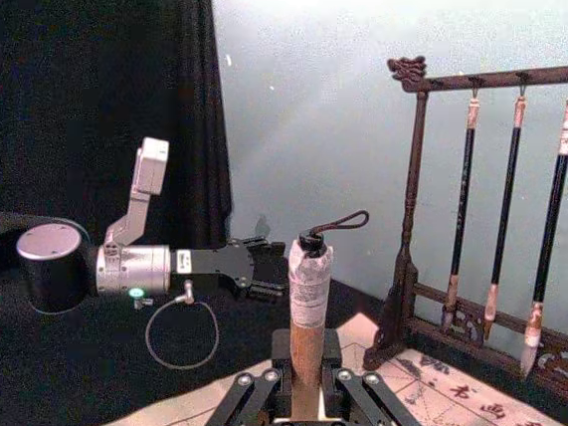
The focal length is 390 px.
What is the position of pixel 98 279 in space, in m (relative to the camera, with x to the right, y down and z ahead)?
(-0.196, 0.070, 0.414)

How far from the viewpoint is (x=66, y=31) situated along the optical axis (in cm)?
85.5

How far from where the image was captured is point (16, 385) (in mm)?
441

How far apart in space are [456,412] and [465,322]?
0.307ft

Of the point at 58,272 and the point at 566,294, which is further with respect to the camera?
the point at 566,294

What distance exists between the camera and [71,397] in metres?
0.424

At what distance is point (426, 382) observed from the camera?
45.5 cm

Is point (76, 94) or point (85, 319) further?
point (76, 94)

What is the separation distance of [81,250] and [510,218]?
512 mm

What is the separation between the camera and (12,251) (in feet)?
1.420

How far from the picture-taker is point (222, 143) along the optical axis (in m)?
1.044

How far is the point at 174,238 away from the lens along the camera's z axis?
41.81 inches

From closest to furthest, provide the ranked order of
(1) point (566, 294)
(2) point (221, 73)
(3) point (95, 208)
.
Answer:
(1) point (566, 294) < (3) point (95, 208) < (2) point (221, 73)

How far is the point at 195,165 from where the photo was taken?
3.363 ft

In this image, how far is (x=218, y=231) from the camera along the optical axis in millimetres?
1074

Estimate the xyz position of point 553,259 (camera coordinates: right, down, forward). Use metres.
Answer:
(0.322, 0.055, 0.461)

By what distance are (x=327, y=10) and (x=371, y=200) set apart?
349 mm

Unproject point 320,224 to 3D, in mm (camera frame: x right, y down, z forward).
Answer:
(74, 23, 790)

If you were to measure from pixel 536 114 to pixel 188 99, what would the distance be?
31.22 inches

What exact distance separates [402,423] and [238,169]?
37.09 inches

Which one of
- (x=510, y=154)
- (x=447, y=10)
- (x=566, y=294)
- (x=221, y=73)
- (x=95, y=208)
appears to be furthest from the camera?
(x=221, y=73)

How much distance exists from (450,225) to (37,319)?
63.7 centimetres
